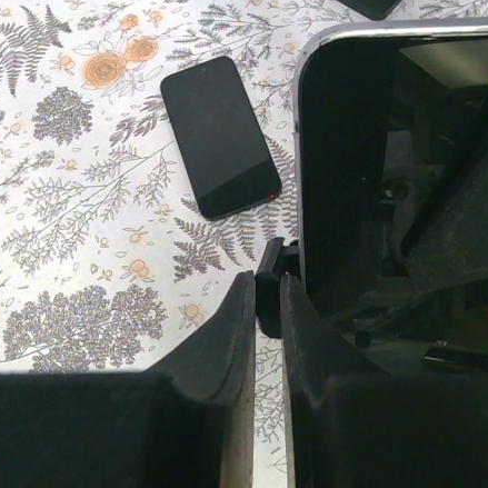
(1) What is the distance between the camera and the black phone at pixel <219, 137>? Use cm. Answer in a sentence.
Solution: The depth of the black phone at pixel <219, 137> is 41.0 cm.
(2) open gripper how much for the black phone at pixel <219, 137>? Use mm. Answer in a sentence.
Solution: Side to side, the width of the black phone at pixel <219, 137> is about 70 mm.
